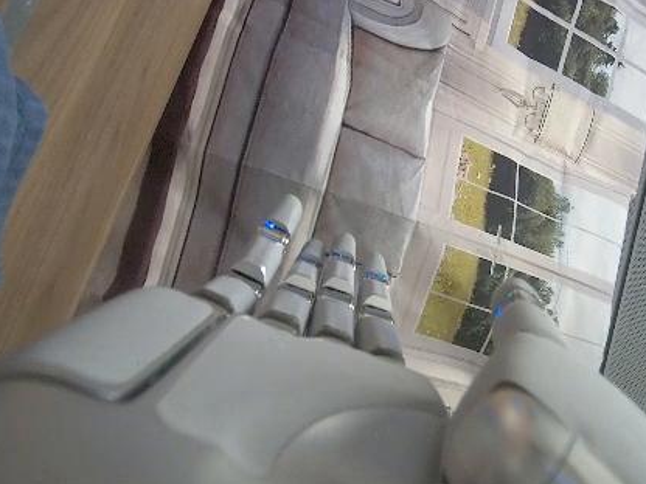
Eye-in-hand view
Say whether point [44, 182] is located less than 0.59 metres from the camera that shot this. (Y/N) Y
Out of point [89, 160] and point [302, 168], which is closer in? Point [89, 160]
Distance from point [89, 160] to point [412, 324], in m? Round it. ~0.49 metres
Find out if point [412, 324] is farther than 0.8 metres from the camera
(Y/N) N
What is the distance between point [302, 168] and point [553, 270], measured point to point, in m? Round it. ~0.50 metres
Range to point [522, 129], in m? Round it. ~0.64 metres
